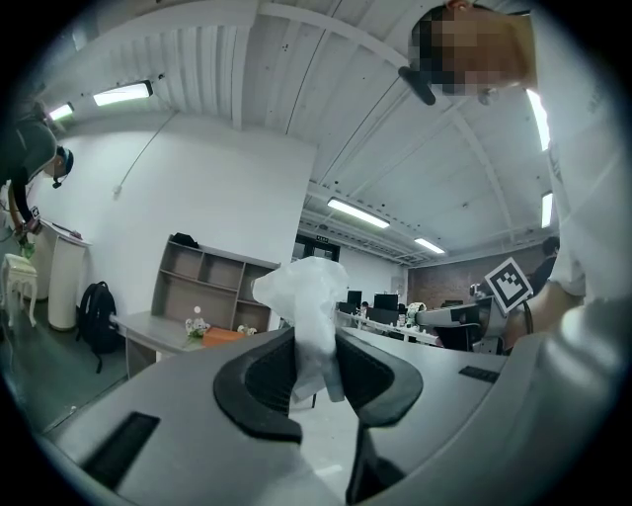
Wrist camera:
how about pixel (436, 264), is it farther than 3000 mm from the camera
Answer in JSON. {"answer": true}
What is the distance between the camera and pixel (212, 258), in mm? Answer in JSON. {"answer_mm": 1030}
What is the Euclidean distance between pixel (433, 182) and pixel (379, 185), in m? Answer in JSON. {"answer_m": 0.835}
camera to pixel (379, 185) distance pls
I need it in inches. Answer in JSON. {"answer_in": 85.1}
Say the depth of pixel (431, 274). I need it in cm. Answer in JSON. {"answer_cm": 437.9}
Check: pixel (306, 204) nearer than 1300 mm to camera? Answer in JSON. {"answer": false}
